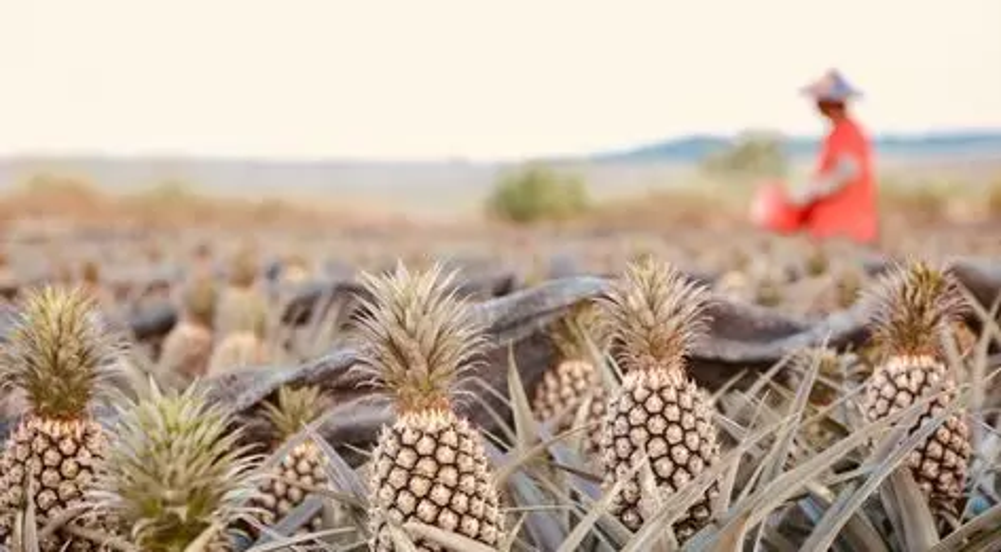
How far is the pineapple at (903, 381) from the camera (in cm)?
252.7
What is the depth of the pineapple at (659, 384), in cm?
227.9
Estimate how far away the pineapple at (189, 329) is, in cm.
525.4
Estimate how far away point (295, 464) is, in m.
2.693
